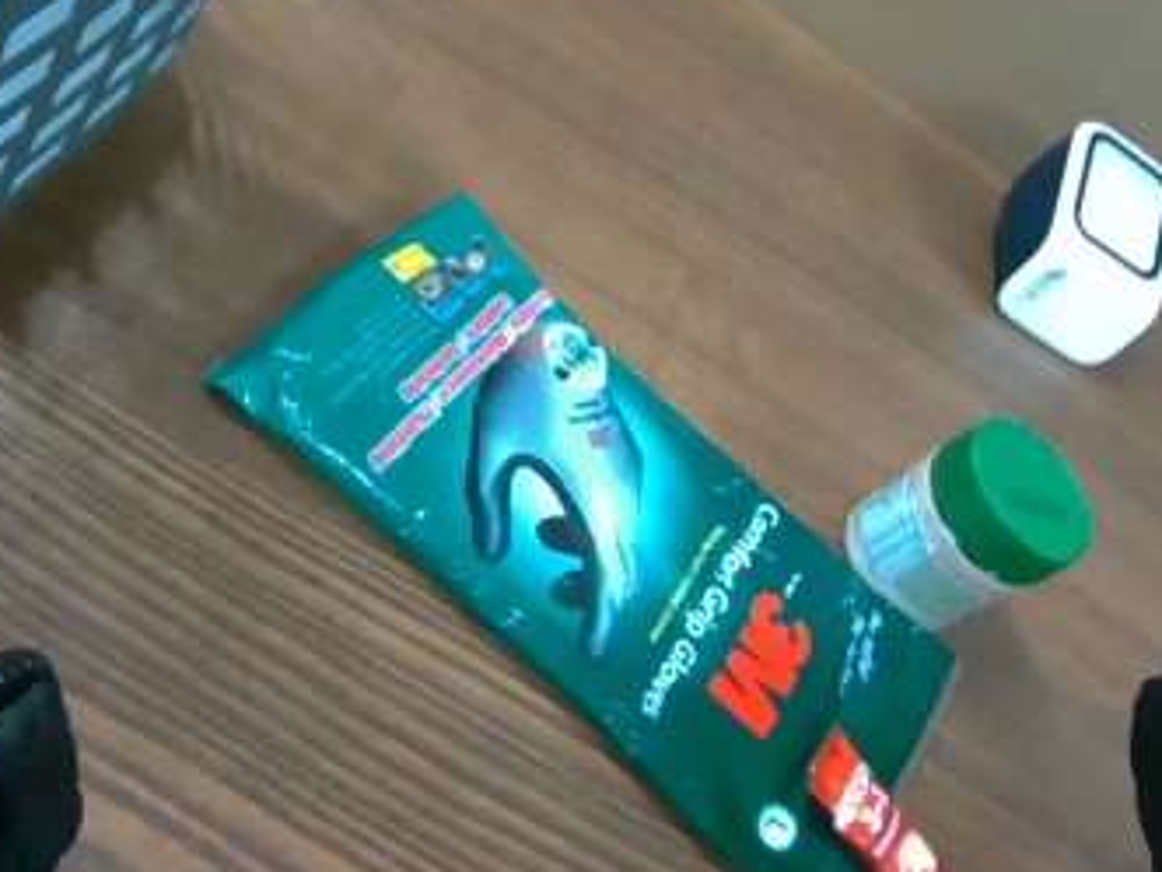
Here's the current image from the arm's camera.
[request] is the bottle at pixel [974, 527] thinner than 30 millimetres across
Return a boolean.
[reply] False
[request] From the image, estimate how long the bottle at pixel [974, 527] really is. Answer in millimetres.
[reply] 95 millimetres.
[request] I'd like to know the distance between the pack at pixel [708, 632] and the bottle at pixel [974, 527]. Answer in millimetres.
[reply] 114 millimetres.
